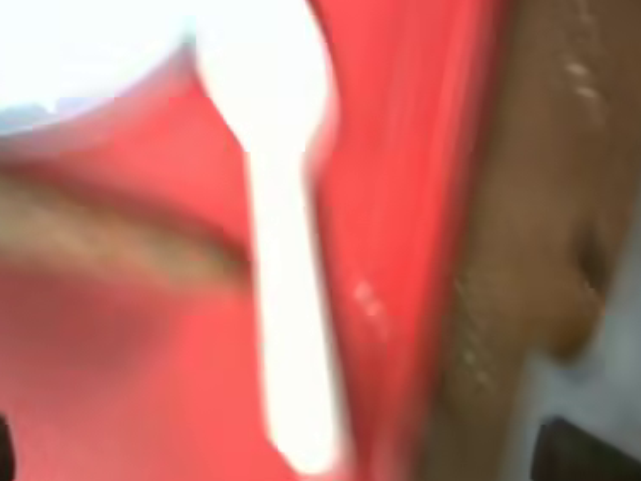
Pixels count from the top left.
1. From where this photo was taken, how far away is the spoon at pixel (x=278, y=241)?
Looks like 17.0 cm.
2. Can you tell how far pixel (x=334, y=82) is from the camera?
Close to 17.1 cm.
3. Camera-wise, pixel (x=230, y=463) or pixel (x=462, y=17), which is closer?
Pixel (x=462, y=17) is in front.
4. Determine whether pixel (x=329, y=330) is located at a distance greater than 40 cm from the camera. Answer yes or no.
No
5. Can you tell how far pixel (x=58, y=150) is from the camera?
I'd say 17.3 cm.
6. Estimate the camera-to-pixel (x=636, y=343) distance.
18.5 cm.
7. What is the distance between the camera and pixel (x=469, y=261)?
Maybe 18.2 cm.
